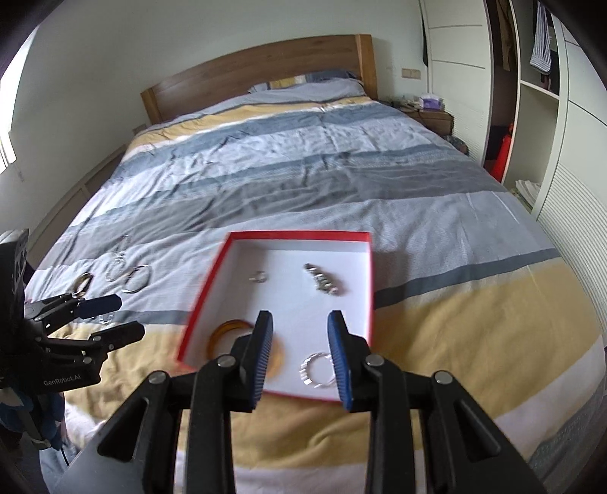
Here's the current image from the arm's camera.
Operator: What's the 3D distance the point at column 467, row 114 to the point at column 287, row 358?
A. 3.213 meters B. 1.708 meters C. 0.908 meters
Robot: B
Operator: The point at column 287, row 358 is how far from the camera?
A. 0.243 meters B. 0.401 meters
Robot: A
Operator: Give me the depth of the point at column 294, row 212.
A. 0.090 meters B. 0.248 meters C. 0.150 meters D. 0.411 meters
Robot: D
